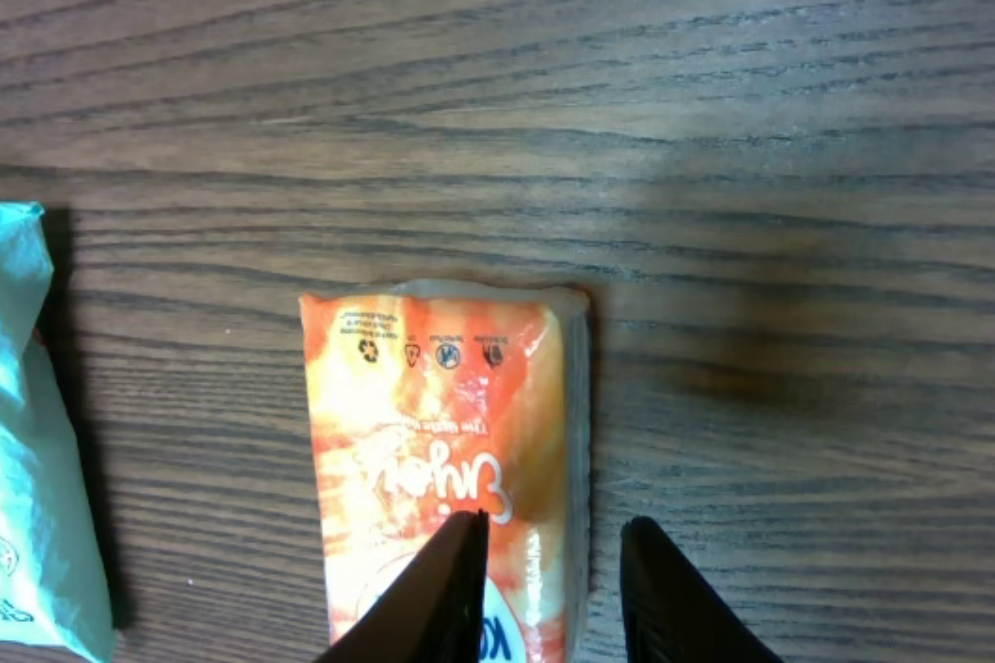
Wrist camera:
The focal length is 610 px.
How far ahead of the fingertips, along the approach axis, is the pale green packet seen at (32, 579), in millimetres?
34 mm
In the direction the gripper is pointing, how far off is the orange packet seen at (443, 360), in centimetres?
2.6 cm
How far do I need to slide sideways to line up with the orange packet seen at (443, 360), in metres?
0.021 m to the left
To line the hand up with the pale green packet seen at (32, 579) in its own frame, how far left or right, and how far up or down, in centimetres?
12.7 cm to the left; 4.6 cm down
